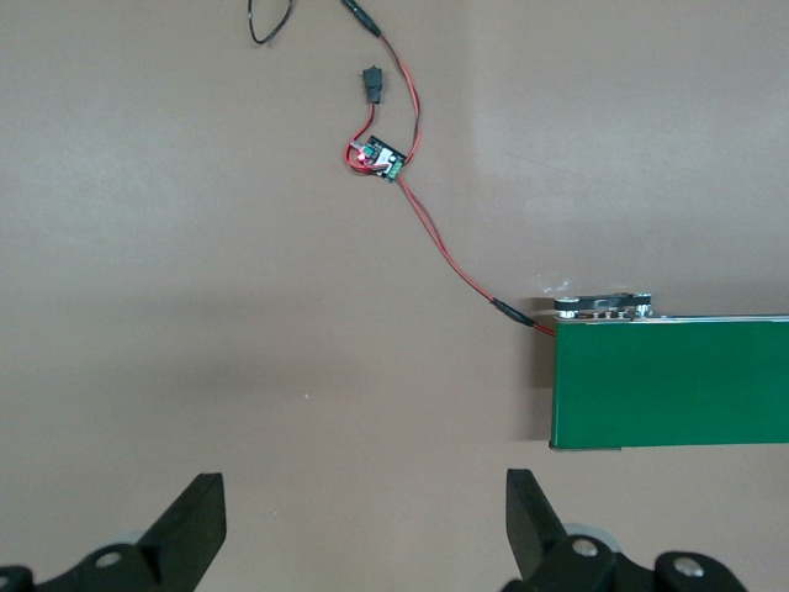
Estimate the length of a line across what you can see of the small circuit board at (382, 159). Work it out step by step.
Physical span ≈ 5.2 cm
Edge pixels: (362, 147), (399, 170)
Span in the image = √((399 − 362)² + (170 − 147)²) = 44 px
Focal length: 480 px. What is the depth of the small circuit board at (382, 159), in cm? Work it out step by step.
Depth = focal length × physical span ÷ span in the image = 480 × 5.2 ÷ 44 = 56.7 cm
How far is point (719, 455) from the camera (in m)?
0.63
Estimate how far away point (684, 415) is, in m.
0.55
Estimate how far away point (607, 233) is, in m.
0.58
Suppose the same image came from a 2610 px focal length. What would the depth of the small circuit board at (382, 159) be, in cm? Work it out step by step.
Depth = focal length × physical span ÷ span in the image = 2610 × 5.2 ÷ 44 = 308.5 cm
